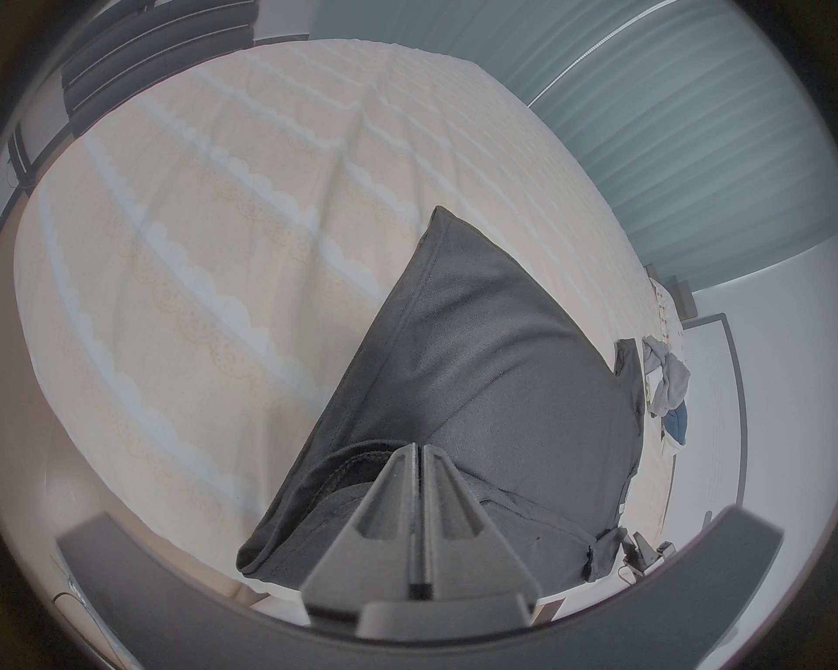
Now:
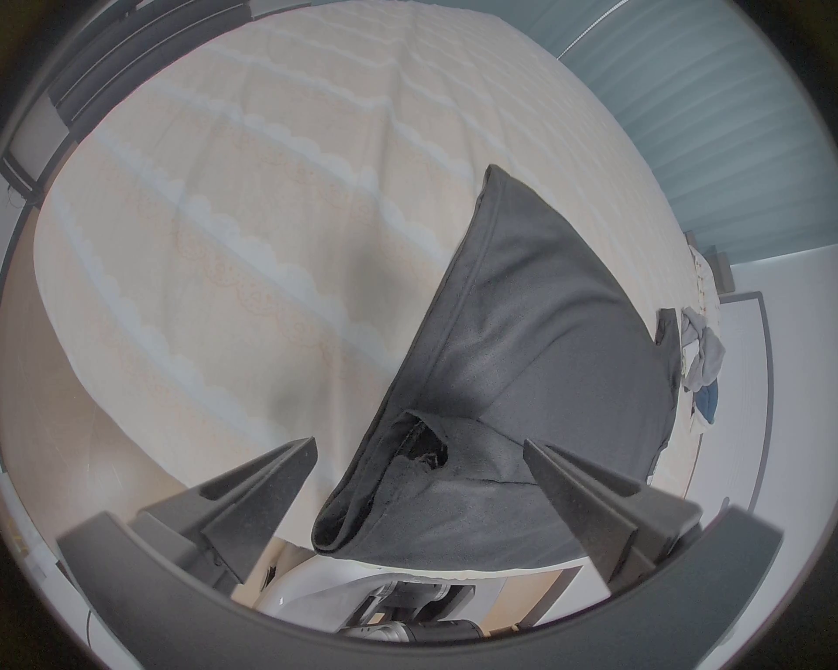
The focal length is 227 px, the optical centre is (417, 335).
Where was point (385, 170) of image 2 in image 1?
[330, 210]
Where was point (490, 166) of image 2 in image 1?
[436, 208]
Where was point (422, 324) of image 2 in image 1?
[352, 360]
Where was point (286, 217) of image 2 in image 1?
[231, 251]
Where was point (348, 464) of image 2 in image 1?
[273, 499]
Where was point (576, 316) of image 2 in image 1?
[522, 351]
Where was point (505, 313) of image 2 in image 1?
[441, 350]
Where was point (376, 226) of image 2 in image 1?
[314, 263]
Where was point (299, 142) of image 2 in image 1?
[254, 179]
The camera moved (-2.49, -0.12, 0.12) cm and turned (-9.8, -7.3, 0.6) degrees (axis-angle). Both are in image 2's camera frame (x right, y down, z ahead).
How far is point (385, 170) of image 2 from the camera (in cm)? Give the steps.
Same point in image 1: (330, 210)
Lens distortion: too large to triangulate
Estimated depth ≈ 13.8 cm
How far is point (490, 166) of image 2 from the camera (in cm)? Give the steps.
Same point in image 1: (436, 208)
Lens distortion: too large to triangulate
Estimated depth ≈ 16.8 cm
